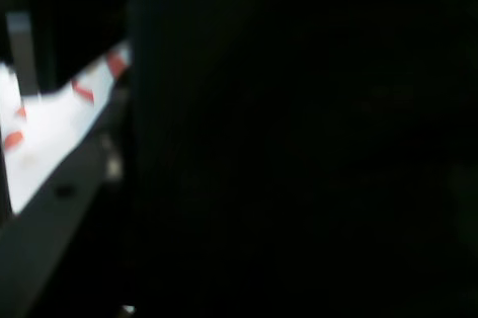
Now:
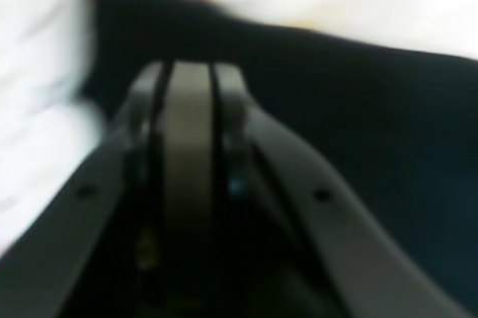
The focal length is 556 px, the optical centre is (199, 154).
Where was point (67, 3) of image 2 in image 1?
out of view
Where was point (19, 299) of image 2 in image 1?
on the gripper
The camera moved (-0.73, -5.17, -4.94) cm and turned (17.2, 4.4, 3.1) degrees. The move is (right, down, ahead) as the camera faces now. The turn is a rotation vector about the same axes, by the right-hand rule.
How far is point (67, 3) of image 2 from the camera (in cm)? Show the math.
Same point in image 1: out of view, so can't triangulate
Depth ≈ 25.0 cm
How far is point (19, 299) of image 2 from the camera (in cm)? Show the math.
Same point in image 1: it moves with the camera, so can't triangulate
Depth ≈ 6.4 cm
